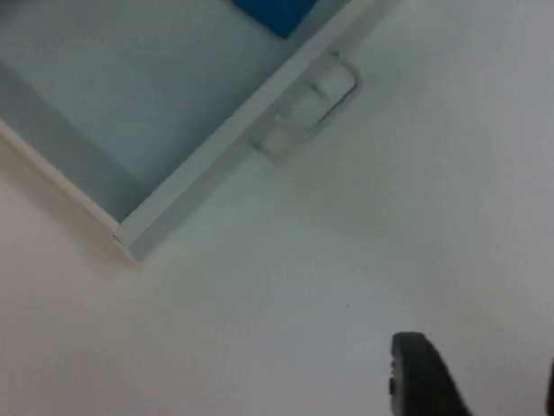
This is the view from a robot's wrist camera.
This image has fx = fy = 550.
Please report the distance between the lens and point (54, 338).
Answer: 0.338 m.
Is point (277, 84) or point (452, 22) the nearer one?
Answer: Point (277, 84).
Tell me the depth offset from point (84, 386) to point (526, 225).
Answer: 0.063 m.
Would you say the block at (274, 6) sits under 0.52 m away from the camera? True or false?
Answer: True.
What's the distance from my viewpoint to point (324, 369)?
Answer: 0.349 m.
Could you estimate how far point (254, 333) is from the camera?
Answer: 0.351 m.
